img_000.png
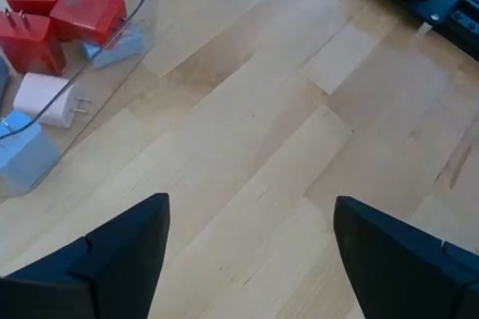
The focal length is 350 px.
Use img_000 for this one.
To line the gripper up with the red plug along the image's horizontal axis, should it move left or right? left
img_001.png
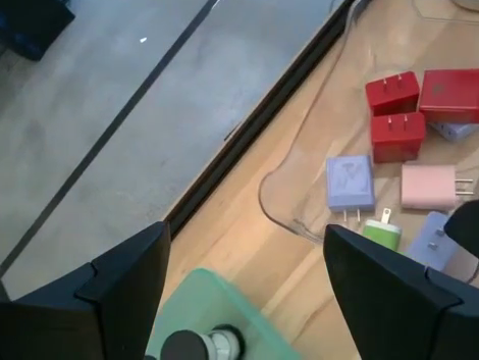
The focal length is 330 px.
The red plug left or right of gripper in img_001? right
